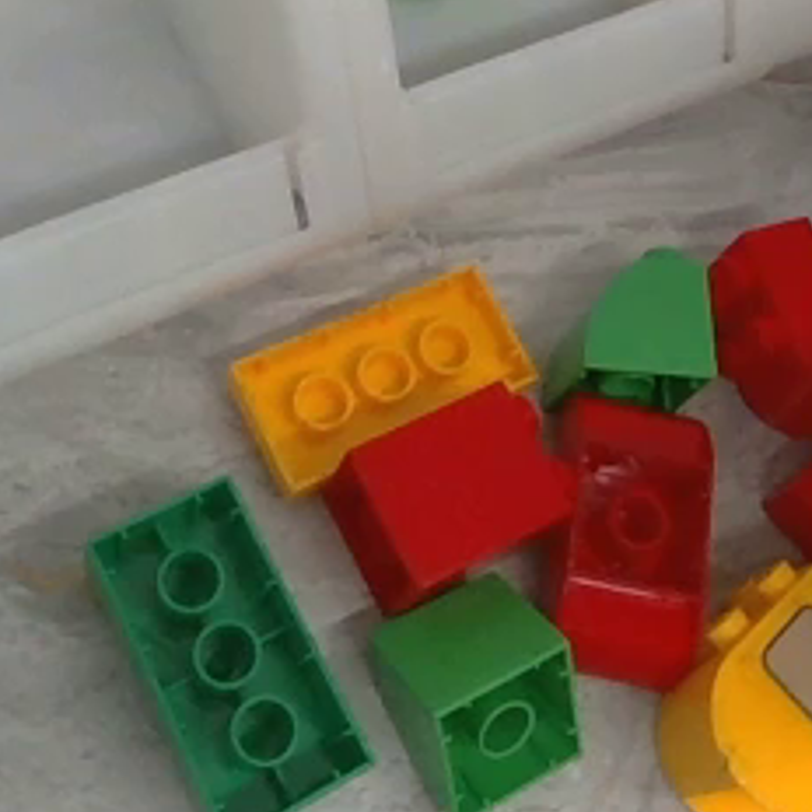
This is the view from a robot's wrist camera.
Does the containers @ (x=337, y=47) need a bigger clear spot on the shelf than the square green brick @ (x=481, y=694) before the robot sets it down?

yes

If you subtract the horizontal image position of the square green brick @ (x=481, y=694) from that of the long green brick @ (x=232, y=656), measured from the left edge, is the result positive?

no

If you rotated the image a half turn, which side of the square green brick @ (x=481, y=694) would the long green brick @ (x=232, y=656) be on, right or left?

right

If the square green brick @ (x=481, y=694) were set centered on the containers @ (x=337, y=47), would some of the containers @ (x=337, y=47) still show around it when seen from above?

yes

